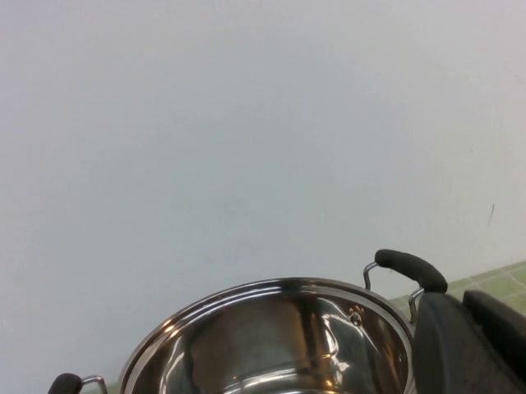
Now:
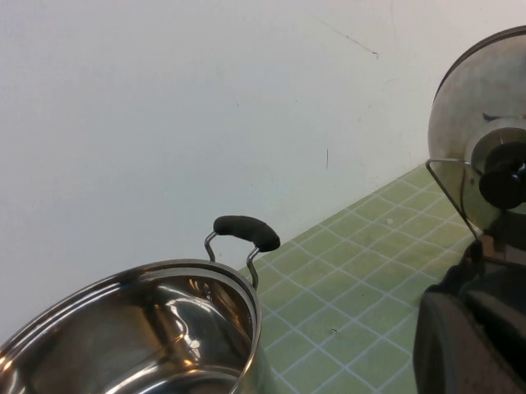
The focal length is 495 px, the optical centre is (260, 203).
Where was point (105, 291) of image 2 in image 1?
[268, 291]
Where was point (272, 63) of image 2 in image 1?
[462, 109]
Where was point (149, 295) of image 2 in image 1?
[308, 304]
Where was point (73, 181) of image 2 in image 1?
[255, 185]
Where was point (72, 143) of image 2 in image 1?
[264, 151]
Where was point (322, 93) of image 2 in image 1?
[506, 146]
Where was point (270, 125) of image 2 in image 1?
[445, 168]
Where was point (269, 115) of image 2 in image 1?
[446, 158]
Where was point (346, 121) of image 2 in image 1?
[524, 179]
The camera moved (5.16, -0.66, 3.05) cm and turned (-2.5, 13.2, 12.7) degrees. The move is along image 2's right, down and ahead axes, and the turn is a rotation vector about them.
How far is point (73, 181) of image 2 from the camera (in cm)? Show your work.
Same point in image 1: (255, 185)
Lens distortion: small
Without the rotation = (255, 185) rotated by (2.5, -13.2, -12.7) degrees = (133, 177)
Disparity in x = 133 - 73 = 60 px
Pixels from centre = 133 - 260 = -127 px
Depth = (focal length · move right - pixels from centre · move ahead) / disparity = (495 · 5.16 - (-127) · 3.05) / 60 = (2554.2 - (-387.35)) / 60 = 2941.55 / 60 = 49.0 cm
